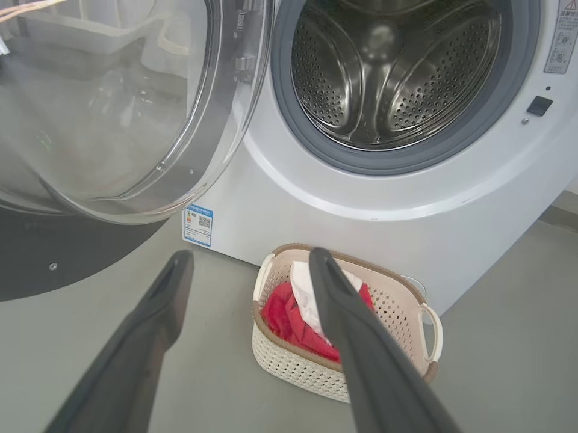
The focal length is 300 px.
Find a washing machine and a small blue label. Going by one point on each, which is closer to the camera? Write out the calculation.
Washing machine: pixel (422, 166), depth ≈ 45.0 cm
Small blue label: pixel (198, 217), depth ≈ 62.9 cm
Depths: 45.0 < 62.9
Closer to the camera: washing machine
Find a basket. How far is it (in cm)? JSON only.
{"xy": [289, 362], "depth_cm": 42.4}
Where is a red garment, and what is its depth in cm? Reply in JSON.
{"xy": [281, 313], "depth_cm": 50.5}
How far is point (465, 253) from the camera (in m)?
0.489
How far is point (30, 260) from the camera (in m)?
0.239
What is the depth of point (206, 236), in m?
0.657
